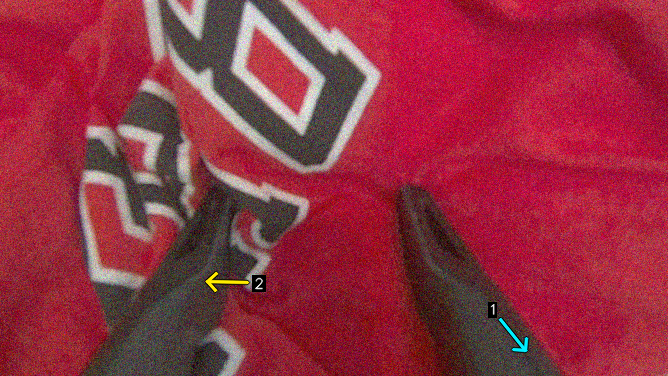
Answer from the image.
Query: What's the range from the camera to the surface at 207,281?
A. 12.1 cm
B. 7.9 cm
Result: B
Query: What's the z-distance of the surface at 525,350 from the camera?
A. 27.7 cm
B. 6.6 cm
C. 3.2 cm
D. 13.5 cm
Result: B
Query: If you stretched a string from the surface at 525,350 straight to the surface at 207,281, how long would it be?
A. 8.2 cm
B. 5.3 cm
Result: B
